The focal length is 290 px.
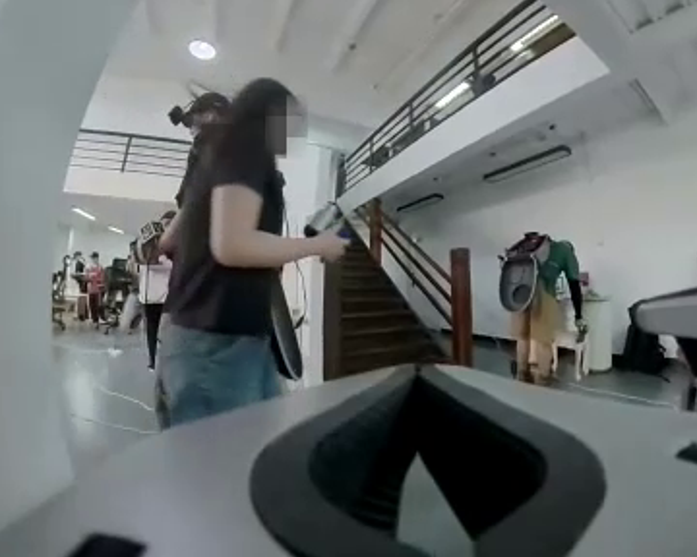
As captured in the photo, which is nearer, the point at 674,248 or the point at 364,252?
the point at 674,248

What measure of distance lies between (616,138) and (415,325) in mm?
3173

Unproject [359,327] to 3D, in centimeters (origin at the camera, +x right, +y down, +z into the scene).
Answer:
(10.8, 54.0, 323.0)

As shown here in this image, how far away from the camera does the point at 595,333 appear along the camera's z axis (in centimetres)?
217.9

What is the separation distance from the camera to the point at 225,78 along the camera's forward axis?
5.36m

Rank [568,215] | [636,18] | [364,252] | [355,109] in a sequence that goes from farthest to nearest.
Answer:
[355,109] → [364,252] → [568,215] → [636,18]

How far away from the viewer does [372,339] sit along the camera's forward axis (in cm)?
311.1

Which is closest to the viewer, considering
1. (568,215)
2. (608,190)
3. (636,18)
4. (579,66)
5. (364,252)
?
(636,18)

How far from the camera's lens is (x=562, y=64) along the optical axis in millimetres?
1480

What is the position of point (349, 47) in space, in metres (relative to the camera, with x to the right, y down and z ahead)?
(-0.196, -4.787, 5.007)

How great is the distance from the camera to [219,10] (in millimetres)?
4114

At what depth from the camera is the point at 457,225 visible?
4.54 metres

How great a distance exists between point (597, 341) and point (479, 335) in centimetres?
215.8

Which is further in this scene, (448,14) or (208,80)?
(208,80)

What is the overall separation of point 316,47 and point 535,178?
5504mm

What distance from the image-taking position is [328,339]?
2363 millimetres

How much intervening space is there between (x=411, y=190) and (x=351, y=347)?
9.510 feet

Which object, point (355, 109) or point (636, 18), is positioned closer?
point (636, 18)

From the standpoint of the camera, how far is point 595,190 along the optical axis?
7.826 feet

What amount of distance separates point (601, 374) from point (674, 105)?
107.39 inches

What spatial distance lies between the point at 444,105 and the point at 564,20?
2873mm

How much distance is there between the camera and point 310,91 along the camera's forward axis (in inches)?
238.16

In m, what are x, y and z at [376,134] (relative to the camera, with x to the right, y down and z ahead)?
(0.447, -2.670, 4.983)
